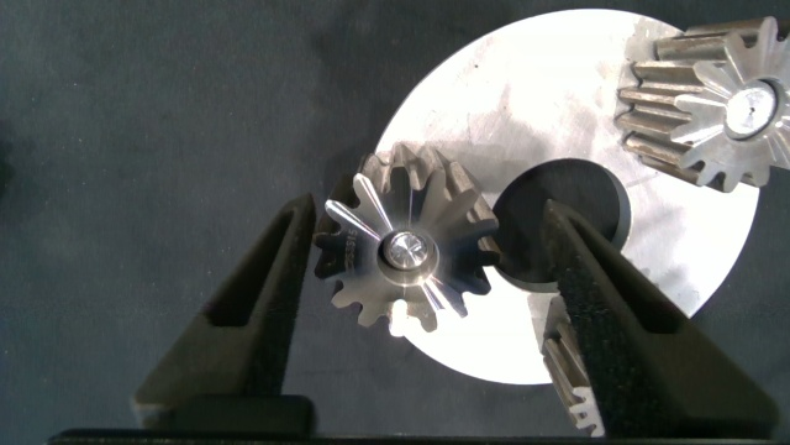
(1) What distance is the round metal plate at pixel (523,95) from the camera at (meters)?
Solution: About 0.127 metres
